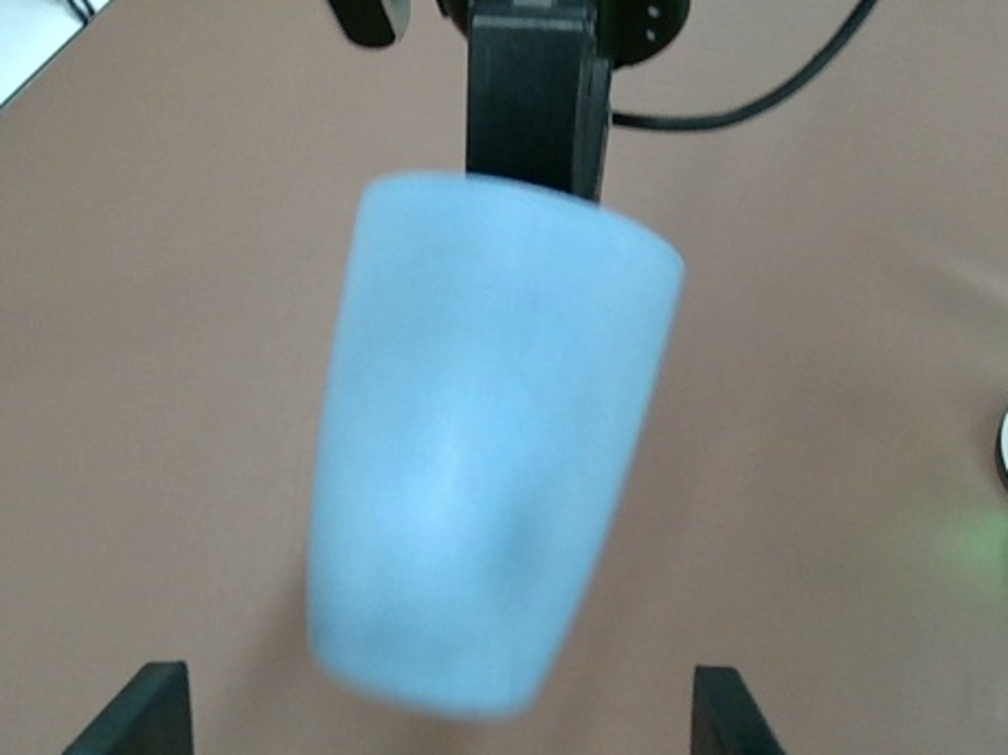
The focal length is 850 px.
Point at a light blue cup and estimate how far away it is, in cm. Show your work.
Location: (504, 321)
Edge pixels: (406, 703), (535, 187)
Span in the image = √((535 − 406)² + (703 − 187)²) = 532 px
True span ≈ 13.0 cm
Distance = focal length × true span ÷ span in the image = 850 × 13.0 ÷ 532 = 20.8 cm
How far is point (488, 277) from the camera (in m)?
0.206
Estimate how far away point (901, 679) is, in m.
0.695
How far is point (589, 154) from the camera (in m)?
0.265
